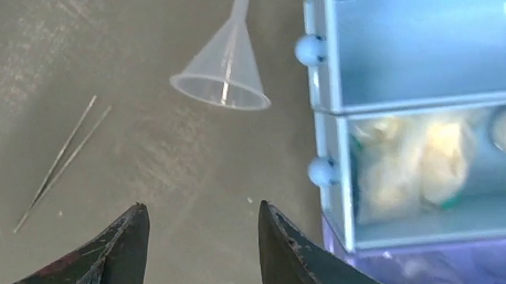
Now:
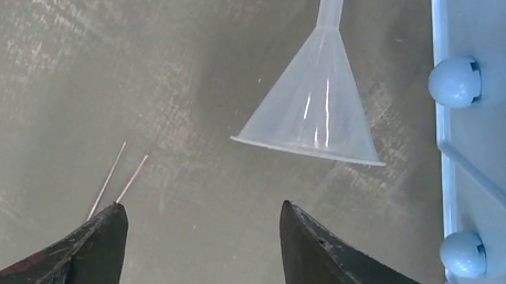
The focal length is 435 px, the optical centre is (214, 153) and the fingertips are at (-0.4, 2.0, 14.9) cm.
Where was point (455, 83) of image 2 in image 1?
[307, 48]
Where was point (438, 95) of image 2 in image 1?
[300, 57]
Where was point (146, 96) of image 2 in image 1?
[114, 63]
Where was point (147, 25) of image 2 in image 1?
[121, 14]
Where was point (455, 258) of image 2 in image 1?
[316, 171]
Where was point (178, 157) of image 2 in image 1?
[133, 110]
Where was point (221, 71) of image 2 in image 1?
[168, 48]
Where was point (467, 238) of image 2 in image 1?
[325, 158]
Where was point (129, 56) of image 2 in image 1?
[106, 34]
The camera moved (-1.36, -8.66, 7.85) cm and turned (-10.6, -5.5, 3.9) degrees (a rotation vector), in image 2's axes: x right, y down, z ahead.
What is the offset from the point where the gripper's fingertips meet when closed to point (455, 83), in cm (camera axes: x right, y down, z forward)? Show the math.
Same point in image 1: (307, 48)
Lens distortion: small
Corrected for the turn = (307, 48) rotated by (10.6, 5.5, -3.9) degrees = (349, -55)
Parallax in y = -55 − 83 = -138 px
Pixels from centre = -55 − 153 = -208 px
Depth = (focal length × move down − pixels from centre × move ahead) / parallax = (435 × (-8.66) − (-208) × 7.85) / (-138) = (-3767.1 − (-1632.8)) / (-138) = -2134.3 / (-138) = 15.5 cm
Right of the camera = (x − centre x) × depth / focal length = (455 − 214) × 15.5 / 435 = 8.6 cm
Down from the camera = (y − centre y) × depth / focal length = (83 − 153) × 15.5 / 435 = -2.5 cm
From the fingertips = (right, down, depth) − fingertips = (8.6, -2.5, 15.5) − (-0.4, 2.0, 14.9) = (9.0, -4.5, 0.6) cm
Is that point where the fingertips would close? no
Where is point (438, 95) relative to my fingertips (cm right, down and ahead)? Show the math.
Same point in image 1: (300, 57)
Lens distortion: small
Corrected for the turn = (300, 57) rotated by (10.6, 5.5, -3.9) degrees = (341, -43)
Parallax in y = -43 − 95 = -138 px
Pixels from centre = -43 − 153 = -196 px
Depth = (focal length × move down − pixels from centre × move ahead) / parallax = (435 × (-8.66) − (-196) × 7.85) / (-138) = (-3767.1 − (-1538.6)) / (-138) = -2228.5 / (-138) = 16.1 cm
Right of the camera = (x − centre x) × depth / focal length = (438 − 214) × 16.1 / 435 = 8.3 cm
Down from the camera = (y − centre y) × depth / focal length = (95 − 153) × 16.1 / 435 = -2.1 cm
From the fingertips = (right, down, depth) − fingertips = (8.3, -2.1, 16.1) − (-0.4, 2.0, 14.9) = (8.7, -4.1, 1.2) cm
Is that point where the fingertips would close? no
